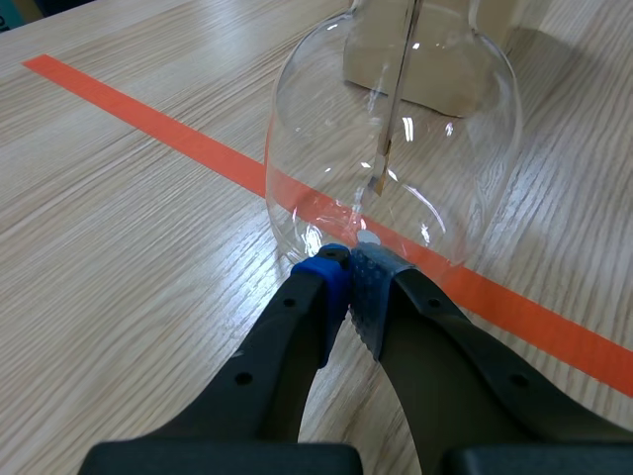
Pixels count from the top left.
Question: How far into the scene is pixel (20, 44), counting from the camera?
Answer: Approximately 30 cm.

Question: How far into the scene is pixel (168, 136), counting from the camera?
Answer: Approximately 23 cm.

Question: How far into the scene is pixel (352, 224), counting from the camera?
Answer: Approximately 22 cm.

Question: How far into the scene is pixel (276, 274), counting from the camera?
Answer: Approximately 17 cm.

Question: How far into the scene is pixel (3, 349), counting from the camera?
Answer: Approximately 15 cm.

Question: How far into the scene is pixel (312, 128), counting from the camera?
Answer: Approximately 28 cm.

